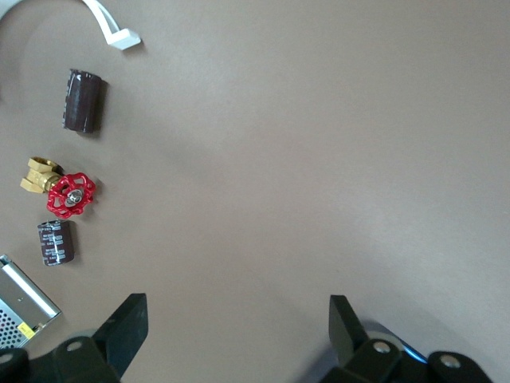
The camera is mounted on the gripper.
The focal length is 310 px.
How far ahead of the fingertips is the dark cylindrical capacitor at pixel (x=57, y=246), measured along the gripper's pointing direction? Round it. 0.17 m
The white curved plastic clip at pixel (x=121, y=39) closer than 0.2 m to the fingertips? Answer yes or no. No
My fingers vs the red handwheel: how far apart, left to right? Round it. Left 0.18 m
